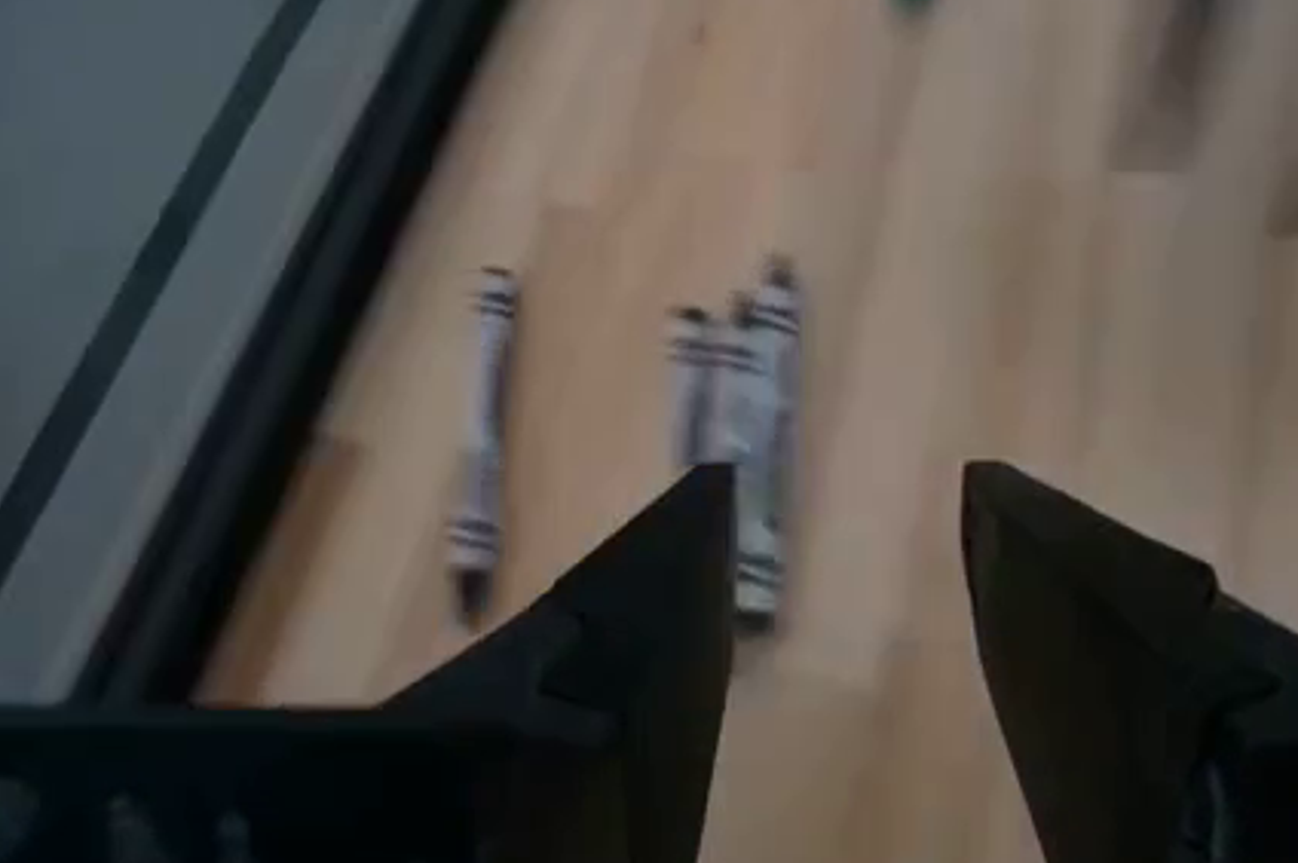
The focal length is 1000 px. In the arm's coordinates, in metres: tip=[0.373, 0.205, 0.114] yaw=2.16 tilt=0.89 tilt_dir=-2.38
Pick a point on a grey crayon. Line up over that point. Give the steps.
Grey crayon: at (479, 515)
Where the gripper would land: (947, 692)
Error right in the picture ≈ -0.105 m
Error up in the picture ≈ 0.041 m
Picture right, in the arm's axes = (cos(yaw), sin(yaw)) = (cos(2.16), sin(2.16)) = (-0.556, 0.831)
Picture up, in the arm's axes = (-sin(yaw), cos(yaw)) = (-0.831, -0.556)
Move = error right · picture right + error up · picture up = -0.105 · (-0.556, 0.831) + 0.041 · (-0.831, -0.556) = (0.024, -0.110) m
New position = tip + move = (0.373, 0.205) + (0.024, -0.110) = (0.397, 0.095) m
Distance to move = √(0.024² + (-0.110)²) = 0.113 m
Lined up already (within 0.02 m)? 0.113 ≥ 0.02, so no
